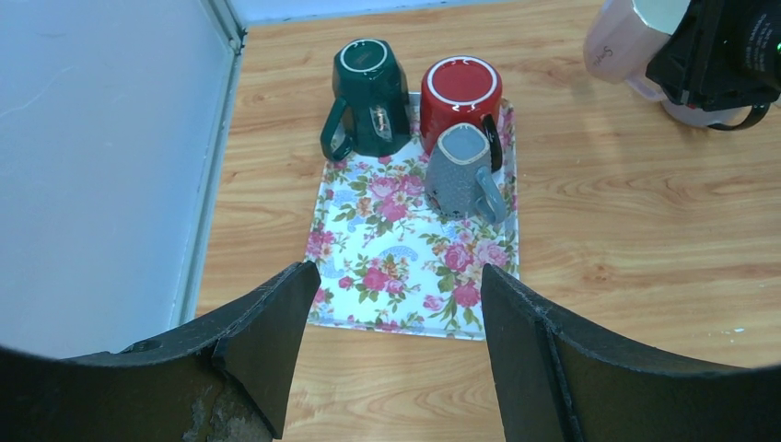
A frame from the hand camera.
- Hey, how would you shift the floral tray at pixel (400, 258) so it ends up where the red mug at pixel (462, 80) is? Use the camera's left/right, up/down and forward/back. Give it in centimetres. No need to be exact.
- right 6 centimeters / up 18 centimeters / back 1 centimeter
- Is the dark green mug at pixel (367, 123) positioned on the left of my jaws? True or false?
- true
- Quick one: left or right to line the gripper up with the grey mug at pixel (462, 191)?
- right
- Up or down in the image: which way must the floral tray at pixel (400, 258) move to reach the dark green mug at pixel (367, 123)?
- up
- Judging by the image, which way, down or up, should the floral tray at pixel (400, 258) go to reach the grey mug at pixel (462, 191)?
- up
